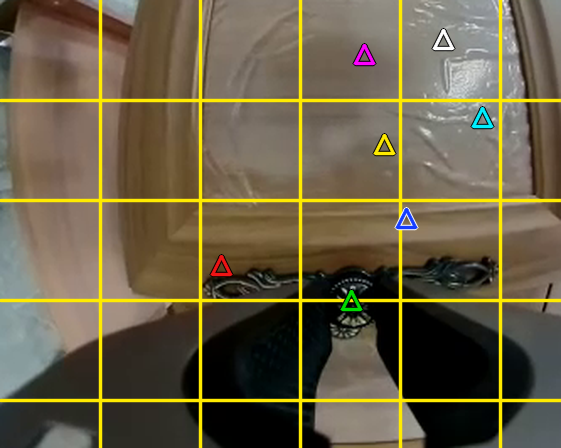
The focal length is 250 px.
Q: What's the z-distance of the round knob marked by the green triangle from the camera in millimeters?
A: ~104 millimetres
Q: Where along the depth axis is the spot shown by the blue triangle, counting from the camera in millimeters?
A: ~123 millimetres
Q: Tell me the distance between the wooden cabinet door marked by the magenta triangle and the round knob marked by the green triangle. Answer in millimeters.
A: ~125 millimetres
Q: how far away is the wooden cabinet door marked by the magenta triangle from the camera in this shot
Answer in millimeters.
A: ~112 millimetres
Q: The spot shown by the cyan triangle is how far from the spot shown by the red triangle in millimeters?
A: ~171 millimetres
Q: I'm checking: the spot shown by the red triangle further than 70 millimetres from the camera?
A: yes
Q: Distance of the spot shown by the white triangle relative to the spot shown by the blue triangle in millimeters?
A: ~106 millimetres
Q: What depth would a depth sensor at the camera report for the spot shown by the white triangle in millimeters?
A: ~97 millimetres
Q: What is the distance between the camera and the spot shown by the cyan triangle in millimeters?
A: ~102 millimetres
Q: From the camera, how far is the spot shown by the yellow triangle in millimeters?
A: ~120 millimetres
